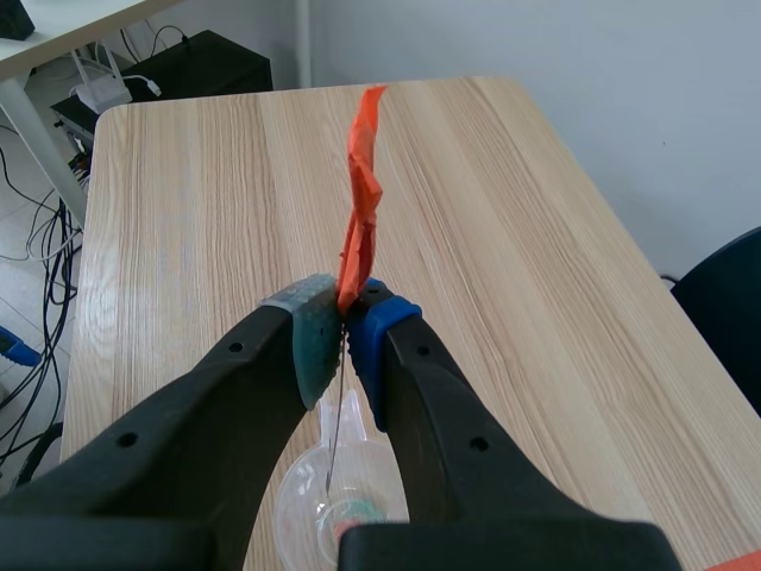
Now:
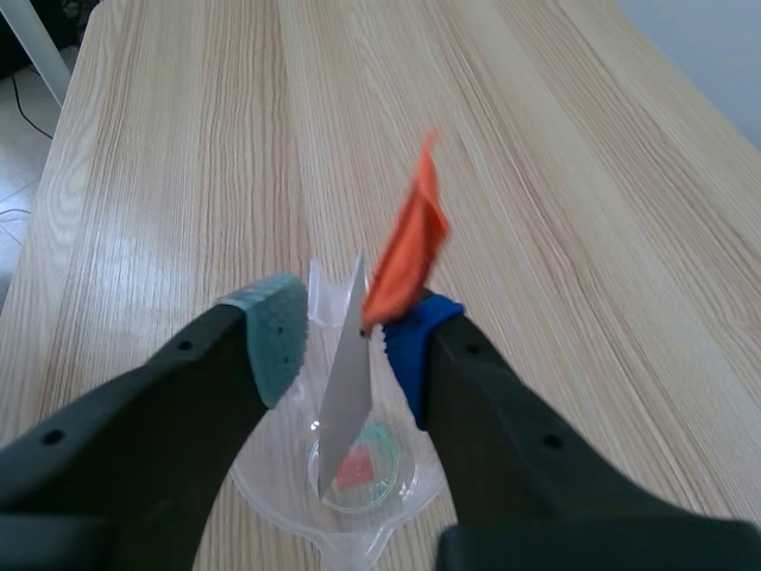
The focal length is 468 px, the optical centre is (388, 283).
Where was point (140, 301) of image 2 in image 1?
hidden
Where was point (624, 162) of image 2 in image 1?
[546, 268]
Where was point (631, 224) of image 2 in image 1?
[549, 324]
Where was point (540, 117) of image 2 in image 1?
[482, 226]
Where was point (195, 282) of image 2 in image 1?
hidden
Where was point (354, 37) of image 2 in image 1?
[329, 147]
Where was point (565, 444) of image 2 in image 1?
on the gripper
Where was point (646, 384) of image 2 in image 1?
[554, 458]
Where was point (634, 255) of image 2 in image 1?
[550, 351]
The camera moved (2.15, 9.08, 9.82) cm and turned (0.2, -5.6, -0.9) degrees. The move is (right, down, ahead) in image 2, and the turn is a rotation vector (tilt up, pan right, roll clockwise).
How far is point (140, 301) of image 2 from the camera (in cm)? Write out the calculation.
Same point in image 1: hidden, so can't triangulate
Depth by eye ≈ 30.5 cm
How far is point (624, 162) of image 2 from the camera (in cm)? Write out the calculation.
Same point in image 1: (546, 268)
Lens distortion: small
Corrected for the turn = (546, 268) rotated by (-0.2, 5.6, 0.9) degrees = (599, 272)
Shift in y = 272 - 162 = 110 px
Pixels from centre = 272 - 283 = -11 px
Depth = (focal length · move down - pixels from centre · move ahead) / shift = (468 · 9.08 - (-11) · 9.82) / 110 = (4249.44 - (-108.02)) / 110 = 4357.46 / 110 = 39.6 cm
